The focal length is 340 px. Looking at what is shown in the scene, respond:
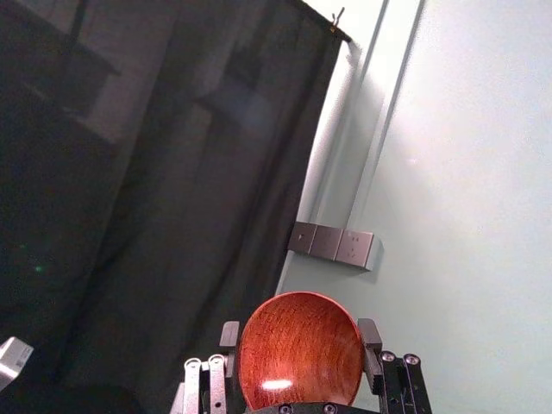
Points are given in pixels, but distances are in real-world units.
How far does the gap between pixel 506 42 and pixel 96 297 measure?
112.8 cm

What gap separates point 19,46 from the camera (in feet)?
2.234

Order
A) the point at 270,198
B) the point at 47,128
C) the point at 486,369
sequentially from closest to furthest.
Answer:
the point at 486,369 < the point at 47,128 < the point at 270,198

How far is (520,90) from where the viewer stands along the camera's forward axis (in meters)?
0.726

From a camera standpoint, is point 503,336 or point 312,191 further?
point 312,191

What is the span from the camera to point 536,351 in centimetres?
57.8

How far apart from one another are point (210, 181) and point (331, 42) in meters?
0.601

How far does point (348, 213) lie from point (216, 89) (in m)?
0.490

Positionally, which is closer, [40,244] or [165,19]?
[40,244]

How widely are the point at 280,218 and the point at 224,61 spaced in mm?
464

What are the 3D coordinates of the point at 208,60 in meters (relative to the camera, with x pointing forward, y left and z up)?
(0.880, 0.175, 0.383)

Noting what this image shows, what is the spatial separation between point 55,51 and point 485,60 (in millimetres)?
966

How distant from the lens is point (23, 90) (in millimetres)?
689

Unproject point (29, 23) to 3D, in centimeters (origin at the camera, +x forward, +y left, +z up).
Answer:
(68.7, 50.1, 37.6)

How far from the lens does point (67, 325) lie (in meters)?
0.762

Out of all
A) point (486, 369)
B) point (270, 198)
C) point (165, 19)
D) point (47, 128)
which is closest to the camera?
point (486, 369)

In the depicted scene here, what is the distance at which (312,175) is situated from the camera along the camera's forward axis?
1.063 meters

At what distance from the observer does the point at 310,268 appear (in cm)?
96.0

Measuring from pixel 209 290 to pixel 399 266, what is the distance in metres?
0.503

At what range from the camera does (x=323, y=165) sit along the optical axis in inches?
41.54

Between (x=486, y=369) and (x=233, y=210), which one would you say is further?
(x=233, y=210)

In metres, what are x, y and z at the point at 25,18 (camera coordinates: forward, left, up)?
(0.684, 0.507, 0.384)

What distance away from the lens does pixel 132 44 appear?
0.775 meters
